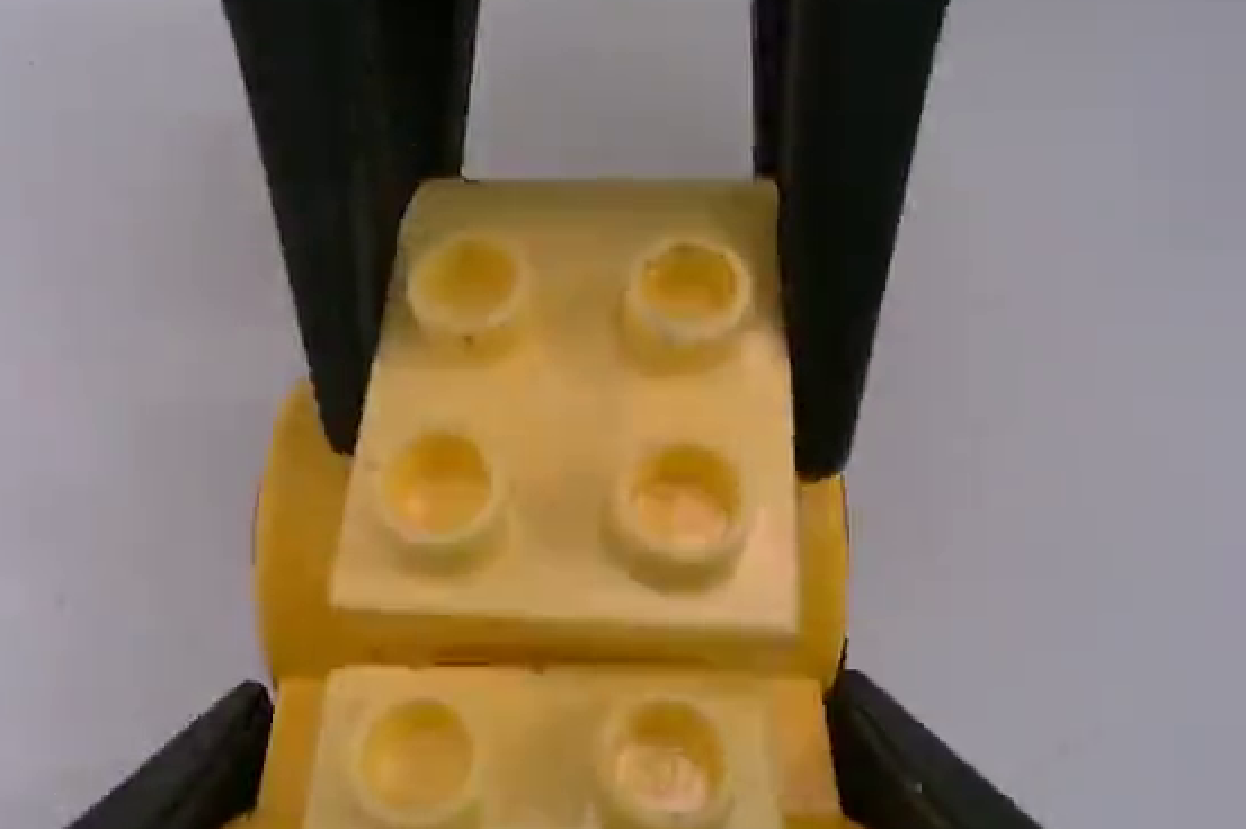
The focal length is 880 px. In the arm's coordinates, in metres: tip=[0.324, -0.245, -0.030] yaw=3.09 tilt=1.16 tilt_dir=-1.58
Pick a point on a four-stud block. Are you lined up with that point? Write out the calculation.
Four-stud block: pixel (571, 424)
Going straight down, the gripper lands at: (548, 726)
Error right in the image ≈ 0.006 m
Error up in the image ≈ 0.006 m
Image right, in the arm's axes = (cos(yaw), sin(yaw)) = (cos(3.09), sin(3.09)) = (-0.999, 0.052)
Image up, in the arm's axes = (-sin(yaw), cos(yaw)) = (-0.052, -0.999)
Move = error right * image right + error up * image up = 0.006 * (-0.999, 0.052) + 0.006 * (-0.052, -0.999) = (-0.006, -0.006) m
Target = tip + move = (0.324, -0.245) + (-0.006, -0.006) = (0.318, -0.251) m
Distance to move = sqrt((-0.006)^2 + (-0.006)^2) = 0.008 m
Lined up (within 0.02 m)? 0.008 < 0.02, so yes
